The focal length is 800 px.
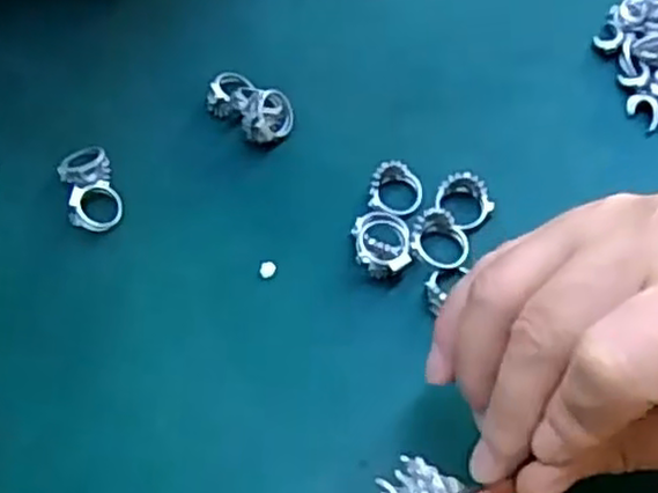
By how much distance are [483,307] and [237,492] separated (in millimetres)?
113

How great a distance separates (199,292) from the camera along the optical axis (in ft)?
1.023

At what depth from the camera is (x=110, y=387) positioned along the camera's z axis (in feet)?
0.956

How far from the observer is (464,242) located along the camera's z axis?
1.046 feet

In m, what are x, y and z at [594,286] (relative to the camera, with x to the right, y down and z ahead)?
(0.065, 0.010, 0.204)

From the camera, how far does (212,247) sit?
32.2 centimetres

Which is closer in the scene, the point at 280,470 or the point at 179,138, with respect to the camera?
the point at 280,470

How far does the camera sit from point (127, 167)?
33.9 centimetres

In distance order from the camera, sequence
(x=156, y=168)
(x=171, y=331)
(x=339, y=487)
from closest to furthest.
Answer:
1. (x=339, y=487)
2. (x=171, y=331)
3. (x=156, y=168)

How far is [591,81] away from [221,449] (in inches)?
8.97

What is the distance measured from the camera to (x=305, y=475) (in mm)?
277

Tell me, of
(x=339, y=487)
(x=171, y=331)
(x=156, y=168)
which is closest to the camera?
(x=339, y=487)

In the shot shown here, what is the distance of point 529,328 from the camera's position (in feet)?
0.695

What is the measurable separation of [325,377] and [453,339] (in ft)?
0.233

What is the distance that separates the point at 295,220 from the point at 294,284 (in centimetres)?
3.0

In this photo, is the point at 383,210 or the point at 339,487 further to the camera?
the point at 383,210

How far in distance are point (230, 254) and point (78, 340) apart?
0.069 metres

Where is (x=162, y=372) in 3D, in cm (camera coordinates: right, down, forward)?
(-6.2, 4.7, 29.4)

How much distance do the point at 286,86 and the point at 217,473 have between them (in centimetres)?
17.4

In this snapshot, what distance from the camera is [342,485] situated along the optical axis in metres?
0.274

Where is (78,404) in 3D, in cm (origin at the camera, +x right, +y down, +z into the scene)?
(-9.2, 5.8, 28.8)

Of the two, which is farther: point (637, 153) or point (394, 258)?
point (637, 153)

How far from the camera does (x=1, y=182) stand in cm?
33.5
